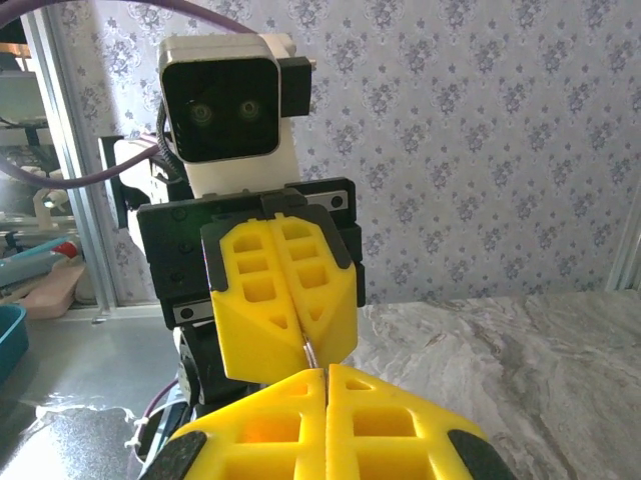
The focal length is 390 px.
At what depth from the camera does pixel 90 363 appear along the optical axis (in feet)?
1.868

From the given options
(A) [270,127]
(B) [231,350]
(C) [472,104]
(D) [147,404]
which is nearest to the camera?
(B) [231,350]

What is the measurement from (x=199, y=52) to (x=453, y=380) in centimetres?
52.4

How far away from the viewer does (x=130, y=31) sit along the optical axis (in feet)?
1.876

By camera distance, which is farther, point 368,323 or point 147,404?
point 368,323

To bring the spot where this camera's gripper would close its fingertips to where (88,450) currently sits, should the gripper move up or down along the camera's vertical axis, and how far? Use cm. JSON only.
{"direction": "down", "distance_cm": 20.2}

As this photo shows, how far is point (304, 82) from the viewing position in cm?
15.3

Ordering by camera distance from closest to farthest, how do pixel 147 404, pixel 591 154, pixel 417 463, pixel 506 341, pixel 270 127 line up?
pixel 417 463 → pixel 270 127 → pixel 147 404 → pixel 506 341 → pixel 591 154

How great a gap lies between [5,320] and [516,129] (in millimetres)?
888

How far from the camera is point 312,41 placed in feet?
1.970

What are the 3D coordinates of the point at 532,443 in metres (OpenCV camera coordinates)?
(0.238, 0.231, 0.439)

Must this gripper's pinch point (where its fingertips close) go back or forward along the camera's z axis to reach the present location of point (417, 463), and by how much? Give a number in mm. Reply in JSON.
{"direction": "back", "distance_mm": 34}

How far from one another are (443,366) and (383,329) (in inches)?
4.66

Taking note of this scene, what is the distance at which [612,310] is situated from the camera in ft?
2.254

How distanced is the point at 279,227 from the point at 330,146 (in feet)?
1.745

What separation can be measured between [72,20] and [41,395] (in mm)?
526

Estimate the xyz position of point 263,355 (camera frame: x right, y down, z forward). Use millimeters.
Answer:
(-18, 35, 120)

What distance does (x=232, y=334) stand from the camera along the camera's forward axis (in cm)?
12.4

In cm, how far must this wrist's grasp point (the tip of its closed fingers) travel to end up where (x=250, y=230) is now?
7.5

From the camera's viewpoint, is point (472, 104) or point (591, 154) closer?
point (472, 104)

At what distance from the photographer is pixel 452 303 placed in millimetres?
717

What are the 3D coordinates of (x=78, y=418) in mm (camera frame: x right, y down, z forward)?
(-299, 219, 476)

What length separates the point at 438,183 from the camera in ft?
2.305

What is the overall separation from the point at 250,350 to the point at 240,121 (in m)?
0.089

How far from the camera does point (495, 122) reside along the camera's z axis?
67.1 cm

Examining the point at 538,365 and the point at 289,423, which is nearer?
the point at 289,423

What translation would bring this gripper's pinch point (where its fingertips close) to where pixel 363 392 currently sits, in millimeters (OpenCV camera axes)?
(7, -5, -15)
